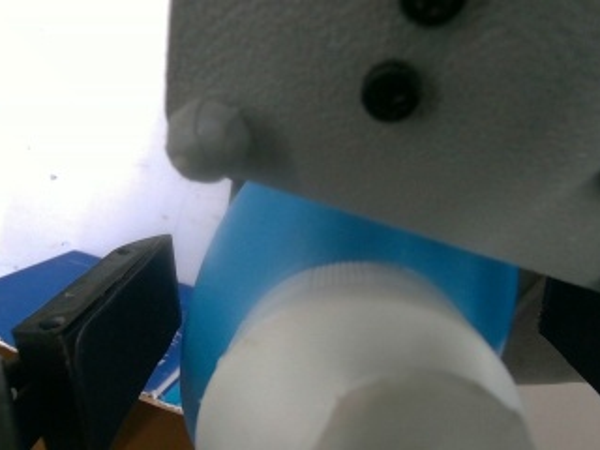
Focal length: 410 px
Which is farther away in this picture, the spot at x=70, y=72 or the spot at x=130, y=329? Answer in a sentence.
The spot at x=70, y=72 is the farther one.
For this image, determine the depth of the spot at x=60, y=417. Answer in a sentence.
That's 67 mm.
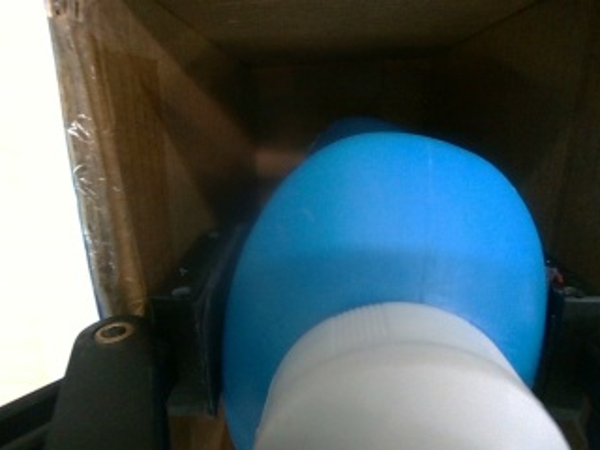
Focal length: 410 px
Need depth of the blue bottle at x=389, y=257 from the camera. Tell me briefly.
Maybe 66 mm.
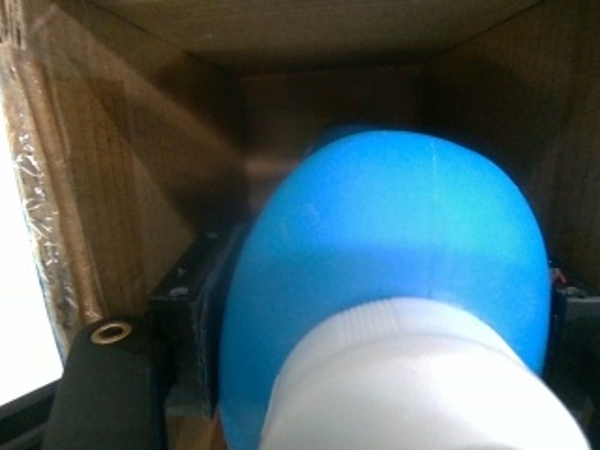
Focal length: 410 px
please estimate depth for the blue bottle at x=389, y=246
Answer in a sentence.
It's about 65 mm away.
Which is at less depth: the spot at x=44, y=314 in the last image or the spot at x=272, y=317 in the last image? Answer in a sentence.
The spot at x=272, y=317 in the last image is closest.
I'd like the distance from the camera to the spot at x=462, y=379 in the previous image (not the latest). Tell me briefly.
48 mm.
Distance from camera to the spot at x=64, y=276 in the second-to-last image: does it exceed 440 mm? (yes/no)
no
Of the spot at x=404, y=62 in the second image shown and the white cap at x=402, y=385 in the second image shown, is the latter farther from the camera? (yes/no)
no
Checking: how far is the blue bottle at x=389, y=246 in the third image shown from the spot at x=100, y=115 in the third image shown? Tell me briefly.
56 mm
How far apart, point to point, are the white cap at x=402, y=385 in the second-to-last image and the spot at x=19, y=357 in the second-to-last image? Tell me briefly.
Somewhere around 322 mm.
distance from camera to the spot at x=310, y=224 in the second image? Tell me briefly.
About 69 mm from the camera.
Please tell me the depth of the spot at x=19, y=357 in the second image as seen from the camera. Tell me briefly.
Roughly 286 mm.
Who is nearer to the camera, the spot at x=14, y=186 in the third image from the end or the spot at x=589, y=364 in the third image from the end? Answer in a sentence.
That would be the spot at x=589, y=364 in the third image from the end.
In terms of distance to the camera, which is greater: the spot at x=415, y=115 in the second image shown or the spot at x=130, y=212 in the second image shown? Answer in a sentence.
The spot at x=415, y=115 in the second image shown lies farther out.
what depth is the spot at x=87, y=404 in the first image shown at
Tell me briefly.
Close to 69 mm.
